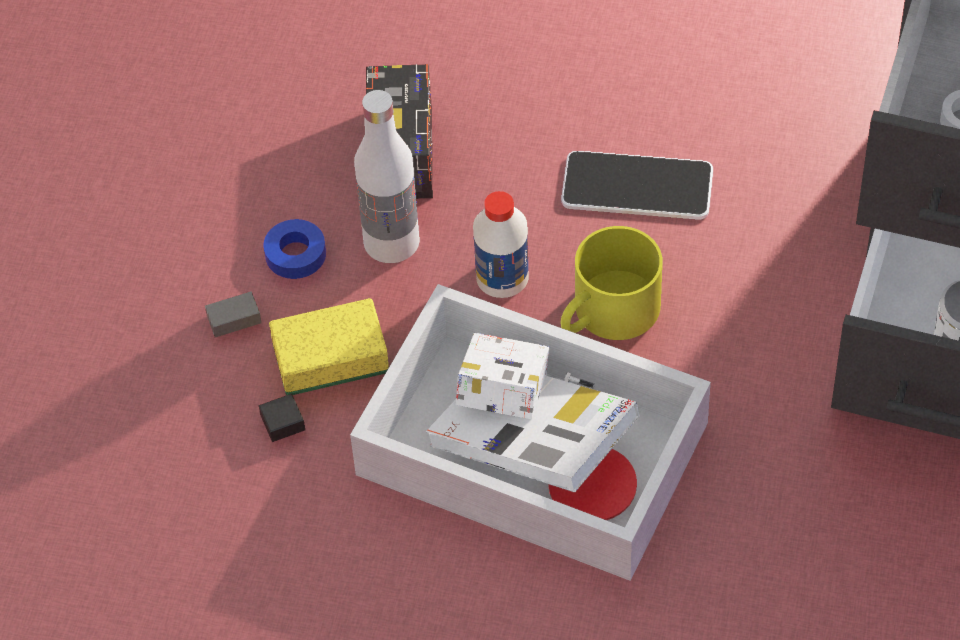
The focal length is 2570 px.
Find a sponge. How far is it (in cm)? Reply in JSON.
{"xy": [329, 347], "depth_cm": 263.5}
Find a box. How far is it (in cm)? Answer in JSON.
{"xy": [502, 375], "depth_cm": 254.6}
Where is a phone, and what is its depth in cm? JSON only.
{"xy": [637, 185], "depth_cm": 278.3}
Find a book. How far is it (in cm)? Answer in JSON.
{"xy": [542, 440], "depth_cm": 252.8}
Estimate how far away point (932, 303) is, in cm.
268.0
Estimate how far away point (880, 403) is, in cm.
257.7
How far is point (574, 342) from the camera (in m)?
2.586
